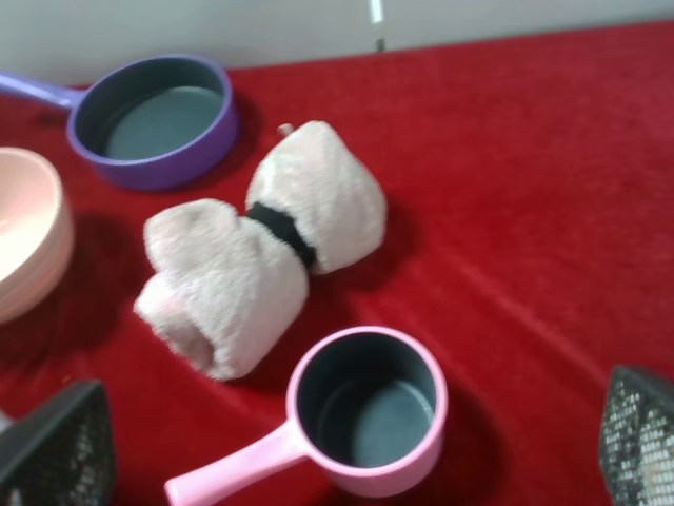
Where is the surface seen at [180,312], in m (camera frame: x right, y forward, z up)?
(-0.093, 0.377, -0.034)

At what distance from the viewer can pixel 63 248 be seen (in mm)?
454

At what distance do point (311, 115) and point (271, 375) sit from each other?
25.3cm

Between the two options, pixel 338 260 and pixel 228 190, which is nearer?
pixel 338 260

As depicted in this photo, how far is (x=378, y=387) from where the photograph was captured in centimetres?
40.4

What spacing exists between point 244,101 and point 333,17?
0.113 m

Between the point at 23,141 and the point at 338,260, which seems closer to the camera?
the point at 338,260

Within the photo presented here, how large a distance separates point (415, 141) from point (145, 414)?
29.6 cm

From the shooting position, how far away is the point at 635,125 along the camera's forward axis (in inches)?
20.18

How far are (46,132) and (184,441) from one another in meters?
0.351

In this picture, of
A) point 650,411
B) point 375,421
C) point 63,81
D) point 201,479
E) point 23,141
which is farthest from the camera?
point 63,81

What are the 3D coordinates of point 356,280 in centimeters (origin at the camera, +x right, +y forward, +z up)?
(1.2, 45.6, -1.9)

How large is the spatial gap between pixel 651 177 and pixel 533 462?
0.790 feet

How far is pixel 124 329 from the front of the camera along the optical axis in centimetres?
45.7

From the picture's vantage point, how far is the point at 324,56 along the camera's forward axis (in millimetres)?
628

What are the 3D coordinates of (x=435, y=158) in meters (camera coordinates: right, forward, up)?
(0.078, 0.519, 0.077)

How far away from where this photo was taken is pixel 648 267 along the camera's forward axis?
1.420ft

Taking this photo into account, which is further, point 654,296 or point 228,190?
point 228,190

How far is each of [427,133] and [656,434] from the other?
46.2 centimetres

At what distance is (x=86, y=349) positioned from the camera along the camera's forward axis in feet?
1.478

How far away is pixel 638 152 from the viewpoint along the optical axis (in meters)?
0.495

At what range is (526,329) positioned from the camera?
41.6 centimetres

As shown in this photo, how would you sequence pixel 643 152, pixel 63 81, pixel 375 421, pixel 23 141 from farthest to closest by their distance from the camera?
pixel 63 81 → pixel 23 141 → pixel 643 152 → pixel 375 421
